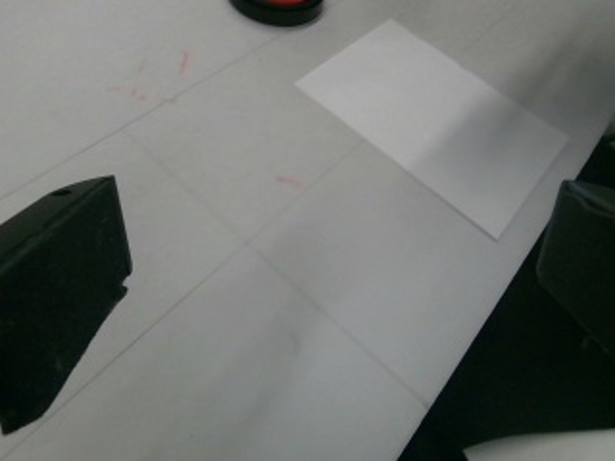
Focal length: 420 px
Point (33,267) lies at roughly 0.06 metres from the camera.
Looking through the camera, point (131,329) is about 0.17 metres away.
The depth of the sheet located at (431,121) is 0.25 metres.
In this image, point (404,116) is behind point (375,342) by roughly 0.07 metres.
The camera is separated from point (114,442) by 0.15 metres.
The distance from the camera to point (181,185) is 0.20 metres.
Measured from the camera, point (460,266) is 0.21 metres away.
